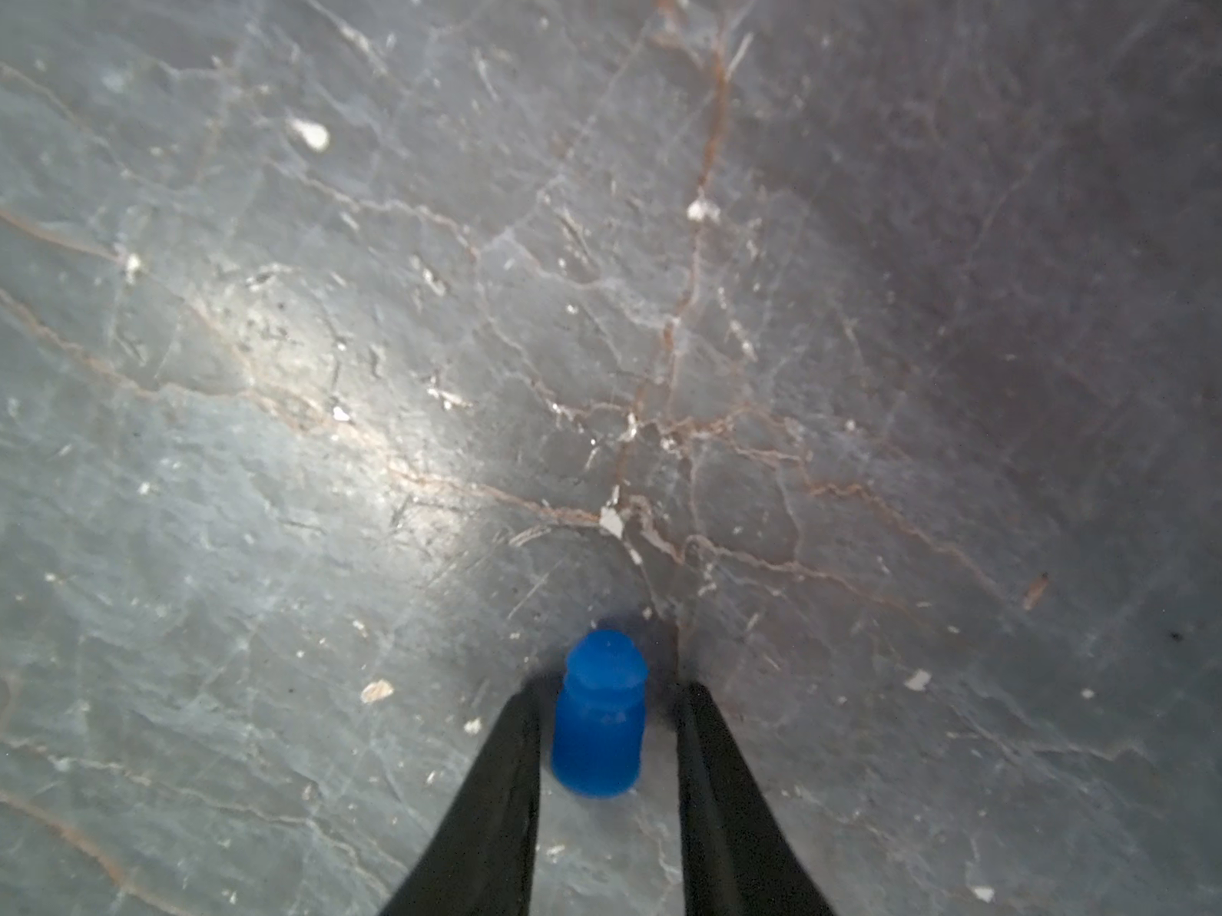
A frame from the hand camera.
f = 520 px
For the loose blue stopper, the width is 1.6 cm.
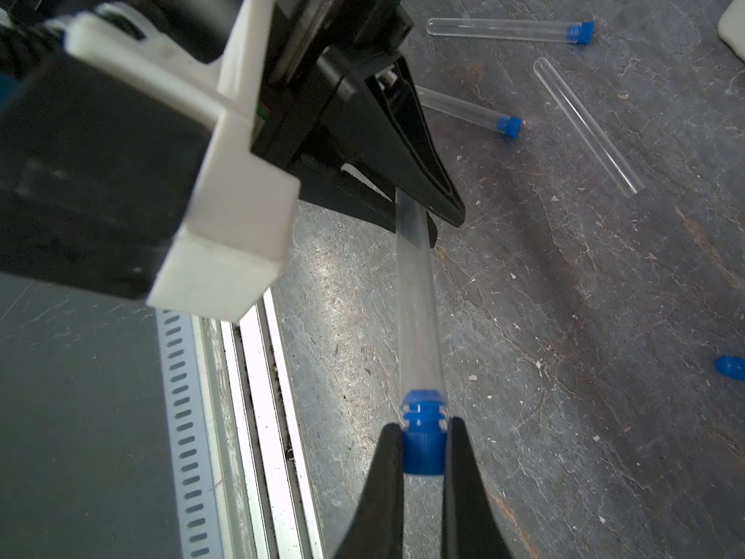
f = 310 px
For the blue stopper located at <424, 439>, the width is 1.2 cm.
